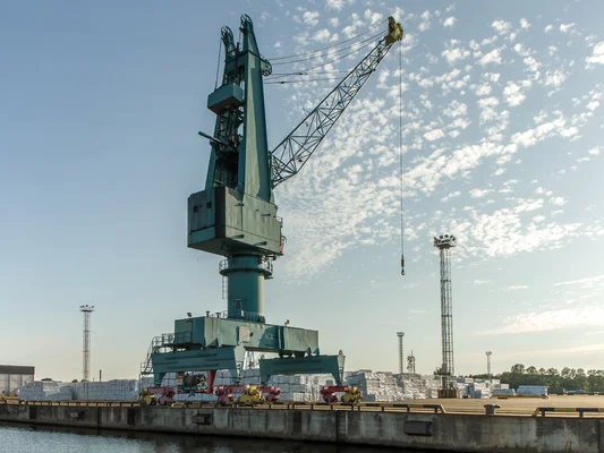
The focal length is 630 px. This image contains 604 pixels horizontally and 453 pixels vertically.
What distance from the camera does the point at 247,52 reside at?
49.5m

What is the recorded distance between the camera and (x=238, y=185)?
151ft

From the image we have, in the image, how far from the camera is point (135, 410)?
146 ft

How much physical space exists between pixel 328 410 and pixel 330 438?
59.4 inches

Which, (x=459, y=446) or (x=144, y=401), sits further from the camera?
(x=144, y=401)

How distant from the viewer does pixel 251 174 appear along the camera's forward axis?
47.1 m

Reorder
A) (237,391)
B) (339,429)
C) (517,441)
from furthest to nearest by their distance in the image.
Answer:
1. (237,391)
2. (339,429)
3. (517,441)

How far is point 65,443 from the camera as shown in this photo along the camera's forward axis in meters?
38.9

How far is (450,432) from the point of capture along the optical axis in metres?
29.4

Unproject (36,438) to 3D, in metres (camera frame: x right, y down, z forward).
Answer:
(-17.64, 14.14, 42.18)

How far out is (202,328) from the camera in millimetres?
40885

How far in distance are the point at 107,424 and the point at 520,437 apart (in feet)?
102

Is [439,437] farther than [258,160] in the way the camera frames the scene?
No

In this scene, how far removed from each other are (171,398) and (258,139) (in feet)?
66.0

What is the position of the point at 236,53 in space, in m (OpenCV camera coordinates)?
(-5.25, -13.80, 50.37)

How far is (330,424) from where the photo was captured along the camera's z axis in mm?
34231

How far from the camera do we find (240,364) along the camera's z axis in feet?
134

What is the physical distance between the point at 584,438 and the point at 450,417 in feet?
19.4

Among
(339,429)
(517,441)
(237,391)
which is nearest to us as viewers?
(517,441)

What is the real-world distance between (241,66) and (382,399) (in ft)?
110

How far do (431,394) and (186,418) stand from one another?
4020 centimetres

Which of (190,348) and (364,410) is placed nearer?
(364,410)

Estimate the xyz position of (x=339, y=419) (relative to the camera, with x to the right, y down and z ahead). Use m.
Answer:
(2.02, 10.42, 33.94)
